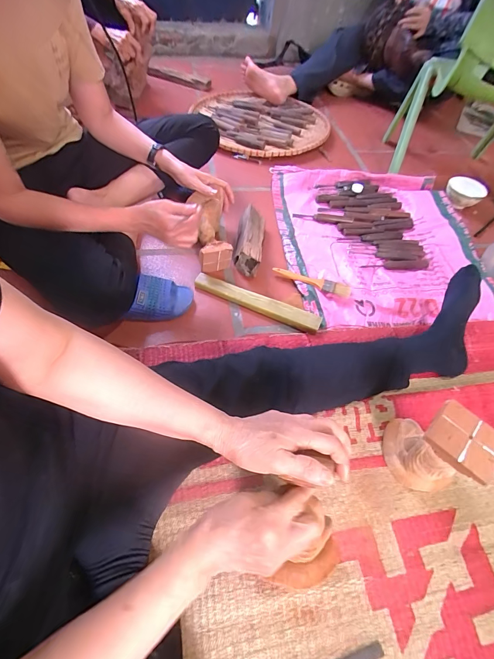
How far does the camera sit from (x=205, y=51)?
148.1 centimetres

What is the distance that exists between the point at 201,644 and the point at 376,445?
366mm

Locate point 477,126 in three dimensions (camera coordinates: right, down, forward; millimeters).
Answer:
(896, -789, 1274)

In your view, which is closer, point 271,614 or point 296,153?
point 271,614

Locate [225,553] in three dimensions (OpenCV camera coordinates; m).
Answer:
(-0.020, 0.209, 0.306)

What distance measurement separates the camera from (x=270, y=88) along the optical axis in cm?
115.0

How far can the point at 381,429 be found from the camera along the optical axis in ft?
1.857

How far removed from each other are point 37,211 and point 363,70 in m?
1.316

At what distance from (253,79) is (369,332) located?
102.4cm

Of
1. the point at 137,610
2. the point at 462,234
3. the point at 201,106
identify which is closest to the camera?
the point at 137,610

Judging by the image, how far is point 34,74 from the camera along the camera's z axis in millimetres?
548

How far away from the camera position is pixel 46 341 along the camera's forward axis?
309 mm

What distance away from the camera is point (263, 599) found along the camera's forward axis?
0.429 meters

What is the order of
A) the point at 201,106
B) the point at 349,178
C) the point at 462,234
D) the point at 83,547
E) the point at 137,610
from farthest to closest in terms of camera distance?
the point at 201,106 > the point at 349,178 > the point at 462,234 > the point at 83,547 > the point at 137,610

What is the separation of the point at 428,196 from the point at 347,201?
0.743 feet

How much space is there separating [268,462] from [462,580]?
37.2 centimetres

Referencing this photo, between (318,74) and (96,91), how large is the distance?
0.877 meters

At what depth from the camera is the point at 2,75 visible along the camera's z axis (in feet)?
1.647

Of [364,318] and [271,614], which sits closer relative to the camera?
[271,614]

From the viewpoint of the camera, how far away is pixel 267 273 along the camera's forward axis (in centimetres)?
75.6

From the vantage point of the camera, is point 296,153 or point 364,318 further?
point 296,153

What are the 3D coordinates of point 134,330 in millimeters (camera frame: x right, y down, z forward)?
(-224, 3, 652)

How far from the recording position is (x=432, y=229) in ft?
2.832
